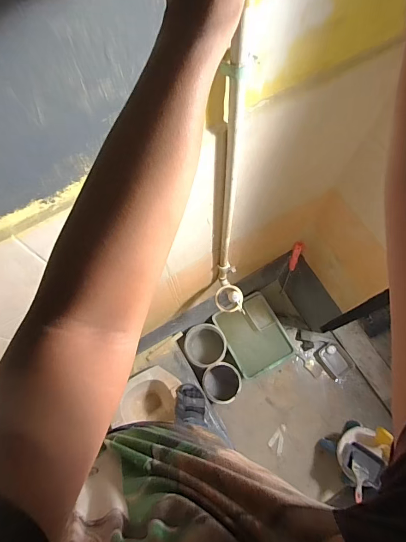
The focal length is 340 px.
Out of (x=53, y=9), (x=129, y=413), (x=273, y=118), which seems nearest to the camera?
(x=53, y=9)

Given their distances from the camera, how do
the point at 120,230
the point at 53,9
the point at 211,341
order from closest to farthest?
the point at 120,230
the point at 53,9
the point at 211,341

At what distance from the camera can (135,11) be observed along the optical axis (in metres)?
0.330

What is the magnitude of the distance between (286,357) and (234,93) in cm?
166.2

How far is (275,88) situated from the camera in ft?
1.776

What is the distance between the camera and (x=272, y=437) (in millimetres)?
1821

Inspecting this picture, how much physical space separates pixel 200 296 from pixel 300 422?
992 mm

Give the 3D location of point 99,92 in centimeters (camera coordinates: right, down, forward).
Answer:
(-11.7, -20.2, 38.2)

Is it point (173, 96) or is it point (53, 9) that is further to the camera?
point (53, 9)

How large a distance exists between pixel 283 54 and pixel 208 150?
0.575 ft

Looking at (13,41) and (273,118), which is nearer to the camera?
(13,41)

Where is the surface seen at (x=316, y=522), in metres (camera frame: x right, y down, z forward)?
(0.075, 0.166, 0.223)

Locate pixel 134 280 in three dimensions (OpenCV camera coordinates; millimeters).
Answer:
(-52, 8, 255)

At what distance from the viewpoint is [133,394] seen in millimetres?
1705

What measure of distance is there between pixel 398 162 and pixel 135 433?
0.447m

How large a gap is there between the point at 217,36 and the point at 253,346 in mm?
1787

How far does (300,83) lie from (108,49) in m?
0.346

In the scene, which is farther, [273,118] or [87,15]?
[273,118]

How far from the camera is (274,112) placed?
0.590 m

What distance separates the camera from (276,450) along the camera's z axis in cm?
180.6

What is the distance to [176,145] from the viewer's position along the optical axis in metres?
0.250

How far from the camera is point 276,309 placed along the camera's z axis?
2.010m

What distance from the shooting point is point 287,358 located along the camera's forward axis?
6.232ft
